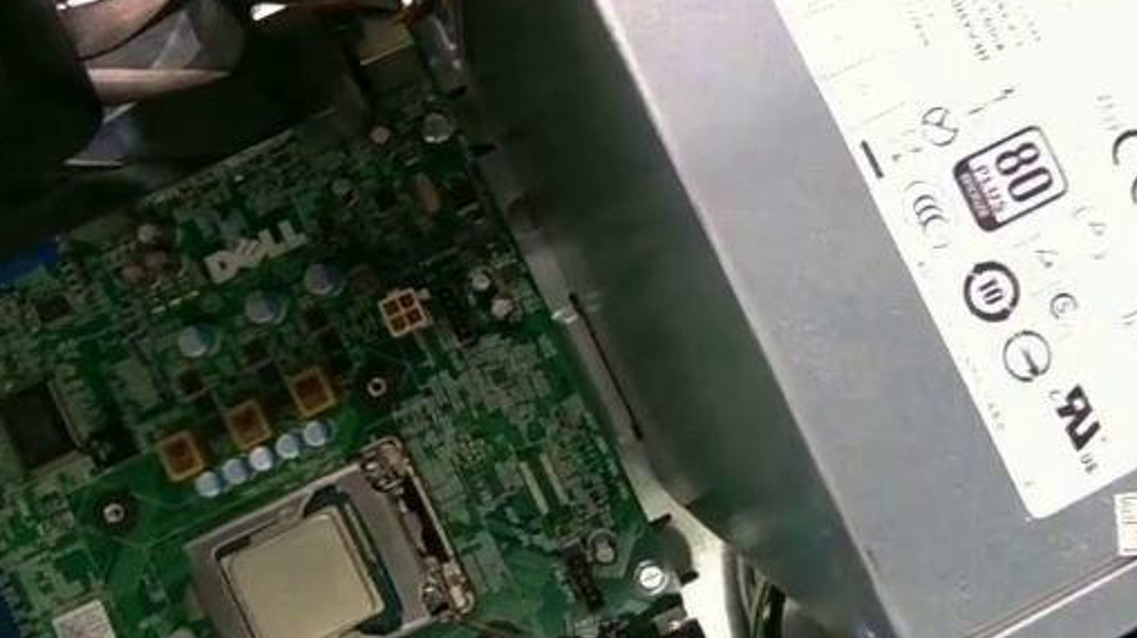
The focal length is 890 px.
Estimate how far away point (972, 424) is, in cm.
9.8
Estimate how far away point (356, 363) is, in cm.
23.5
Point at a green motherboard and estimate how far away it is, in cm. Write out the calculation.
Location: (278, 455)
Opposite edges: (0, 586), (568, 342)
Size in the image = sqrt((568 - 0)^2 + (586 - 342)^2) = 618 px
Actual size: about 16.1 cm
Depth = focal length * actual size / size in the image = 890 * 16.1 / 618 = 23.2 cm
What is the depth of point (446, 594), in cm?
23.0
